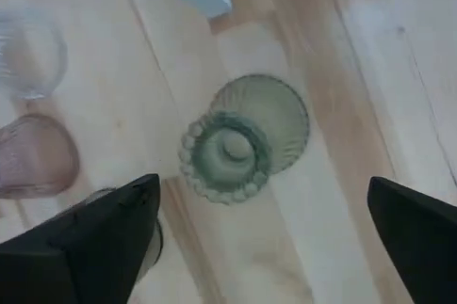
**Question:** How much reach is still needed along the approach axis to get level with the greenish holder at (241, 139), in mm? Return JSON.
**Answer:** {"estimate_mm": 24}

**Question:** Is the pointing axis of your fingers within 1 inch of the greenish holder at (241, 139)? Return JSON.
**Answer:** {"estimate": true}

